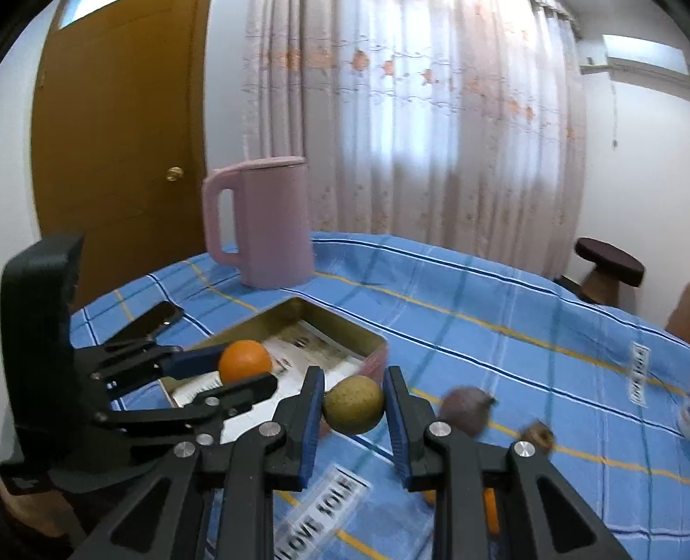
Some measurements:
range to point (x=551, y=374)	0.262 m
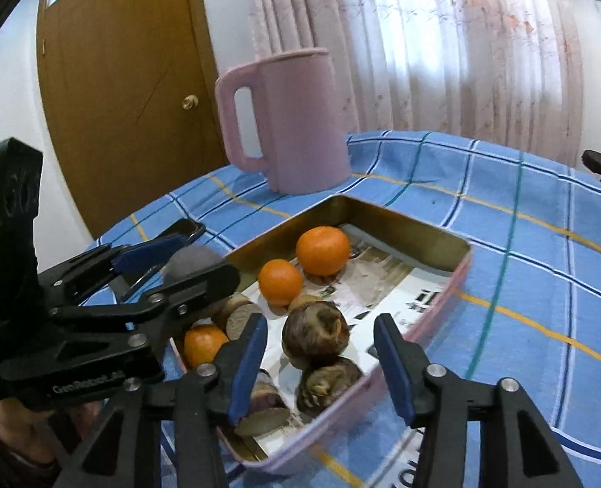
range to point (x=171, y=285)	0.110 m
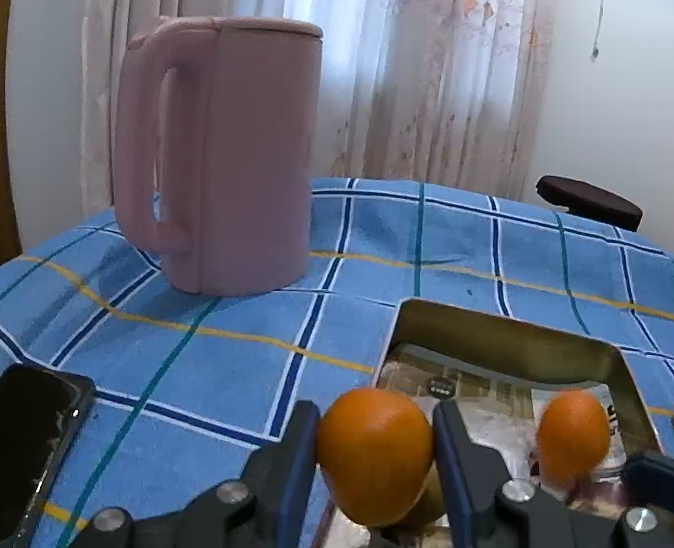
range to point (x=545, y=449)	0.170 m
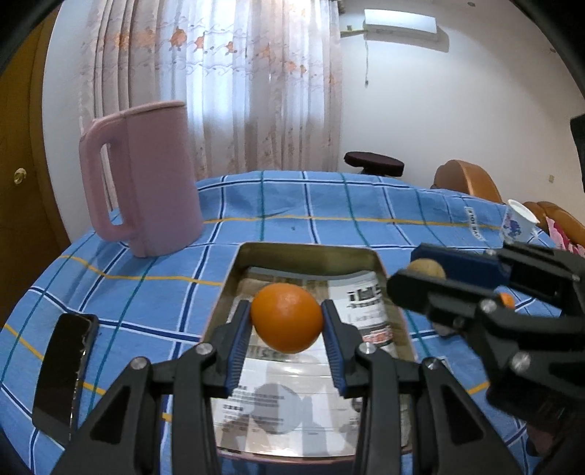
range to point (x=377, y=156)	2.016 m
